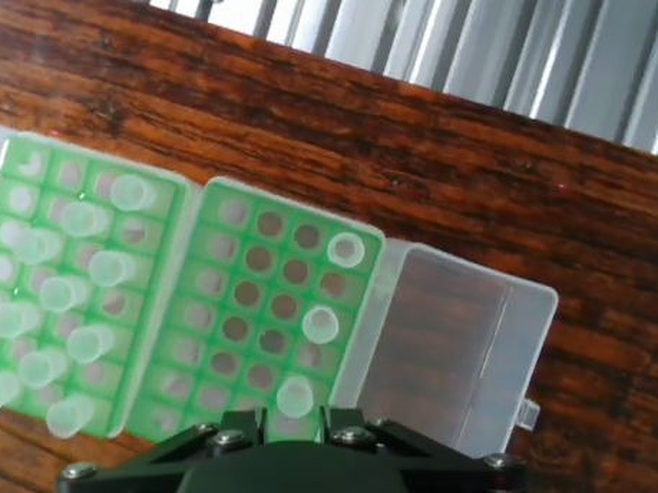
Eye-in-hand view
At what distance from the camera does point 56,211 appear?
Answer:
284 mm
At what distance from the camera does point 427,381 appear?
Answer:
411 mm
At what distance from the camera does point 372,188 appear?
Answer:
416 mm
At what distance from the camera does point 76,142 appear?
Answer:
417 mm
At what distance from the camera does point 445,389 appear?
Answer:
411 mm
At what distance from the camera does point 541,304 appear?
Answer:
333 mm
